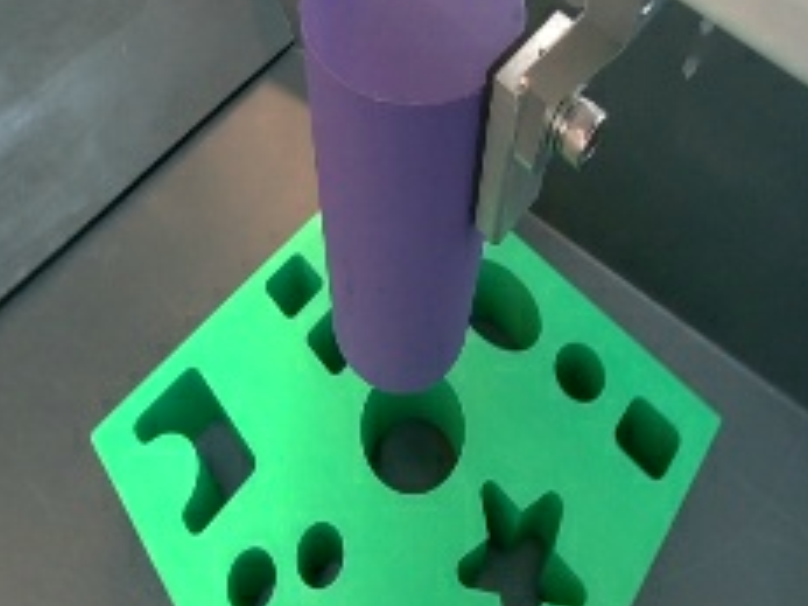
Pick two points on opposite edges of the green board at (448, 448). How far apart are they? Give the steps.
Actual span ≈ 30.3 cm
Opposite edges: (99, 448), (704, 448)
Apparent span = 704 − 99 = 605 px
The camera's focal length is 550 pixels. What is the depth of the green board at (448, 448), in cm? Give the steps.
Distance from the camera = focal length × actual span / apparent span = 550 × 30.3 / 605 = 27.5 cm
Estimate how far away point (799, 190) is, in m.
0.288
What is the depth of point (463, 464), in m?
0.267
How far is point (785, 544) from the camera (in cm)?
29.0
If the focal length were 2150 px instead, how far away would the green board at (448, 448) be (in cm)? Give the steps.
Distance from the camera = focal length × actual span / apparent span = 2150 × 30.3 / 605 = 107.7 cm
